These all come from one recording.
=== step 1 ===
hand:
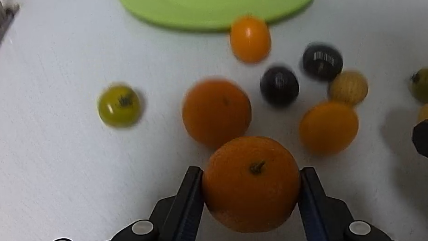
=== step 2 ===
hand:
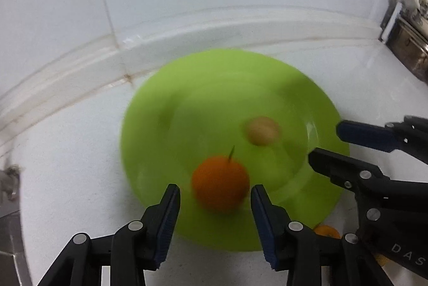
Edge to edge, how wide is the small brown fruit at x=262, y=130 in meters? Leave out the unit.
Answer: 0.035
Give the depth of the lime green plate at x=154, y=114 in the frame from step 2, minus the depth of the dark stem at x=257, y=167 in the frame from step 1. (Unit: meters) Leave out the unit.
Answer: 0.079
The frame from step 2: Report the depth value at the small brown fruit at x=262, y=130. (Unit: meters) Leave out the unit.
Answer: 0.171
